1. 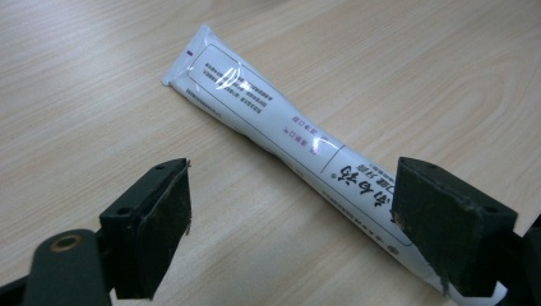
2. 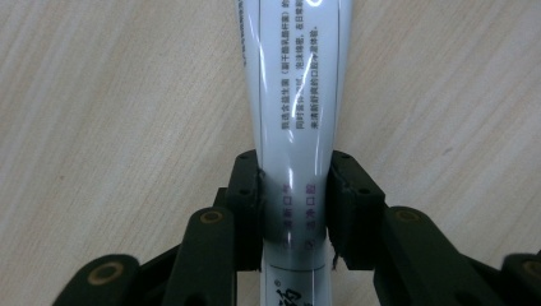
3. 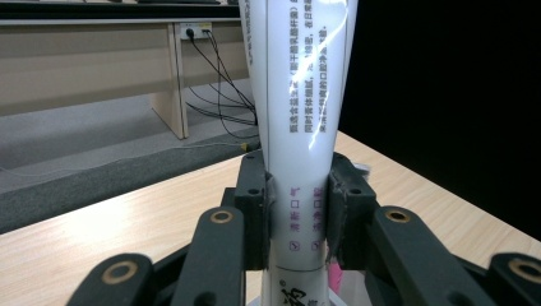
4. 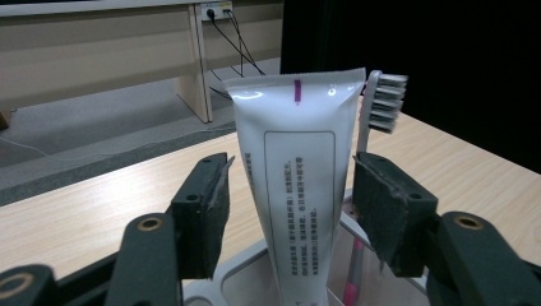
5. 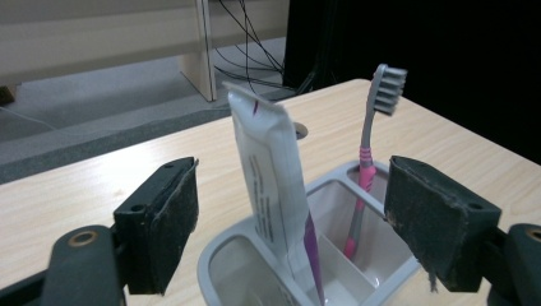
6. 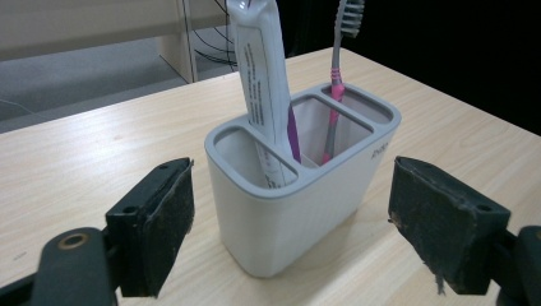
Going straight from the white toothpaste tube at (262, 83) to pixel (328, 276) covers 17.0 centimeters.
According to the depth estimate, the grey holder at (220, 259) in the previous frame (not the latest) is 14.9 centimeters from the camera.
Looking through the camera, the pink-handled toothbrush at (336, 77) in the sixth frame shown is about 23.7 centimeters away.
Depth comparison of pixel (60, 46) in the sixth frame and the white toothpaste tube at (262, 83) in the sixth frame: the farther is pixel (60, 46) in the sixth frame.
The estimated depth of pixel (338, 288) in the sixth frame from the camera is 22.8 centimeters.
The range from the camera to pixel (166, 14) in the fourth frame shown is 129.0 centimeters.
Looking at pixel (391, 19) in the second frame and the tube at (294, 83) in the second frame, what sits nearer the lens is the tube at (294, 83) in the second frame.
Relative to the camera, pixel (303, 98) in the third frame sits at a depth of 7.6 centimeters.
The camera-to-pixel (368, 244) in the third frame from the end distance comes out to 14.1 centimeters.
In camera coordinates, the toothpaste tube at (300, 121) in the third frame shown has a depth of 7.8 centimeters.
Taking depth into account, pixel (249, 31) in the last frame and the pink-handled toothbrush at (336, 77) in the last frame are 10.8 centimeters apart.
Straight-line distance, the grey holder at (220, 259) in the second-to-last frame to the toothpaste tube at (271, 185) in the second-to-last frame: 5.8 centimeters.
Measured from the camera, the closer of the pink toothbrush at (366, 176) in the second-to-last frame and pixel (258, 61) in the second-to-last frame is the pink toothbrush at (366, 176) in the second-to-last frame.
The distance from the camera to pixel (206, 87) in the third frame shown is 204.2 centimeters.
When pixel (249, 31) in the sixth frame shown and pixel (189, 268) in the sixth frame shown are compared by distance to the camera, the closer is pixel (249, 31) in the sixth frame shown.
